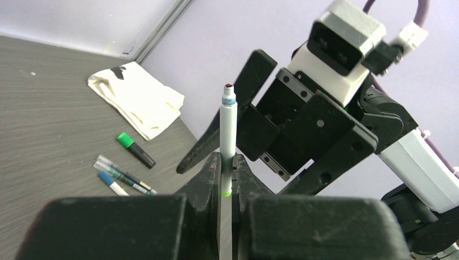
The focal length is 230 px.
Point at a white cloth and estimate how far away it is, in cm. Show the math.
Pixel: (147, 102)
Opposite edges: (112, 68), (170, 123)
Span in pixels = sqrt((170 - 112)**2 + (123 - 68)**2) = 80 px
Actual span ~ 22.2 cm
Depth = focal length * actual span / span in pixels = 230 * 22.2 / 80 = 63.8 cm
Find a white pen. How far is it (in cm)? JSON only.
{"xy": [228, 108], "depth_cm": 11.8}
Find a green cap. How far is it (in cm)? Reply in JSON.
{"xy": [126, 141], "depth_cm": 53.5}
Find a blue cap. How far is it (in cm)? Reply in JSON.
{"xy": [104, 176], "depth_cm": 44.1}
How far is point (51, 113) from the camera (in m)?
0.451
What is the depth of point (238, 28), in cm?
75.4
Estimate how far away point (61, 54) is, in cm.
57.6
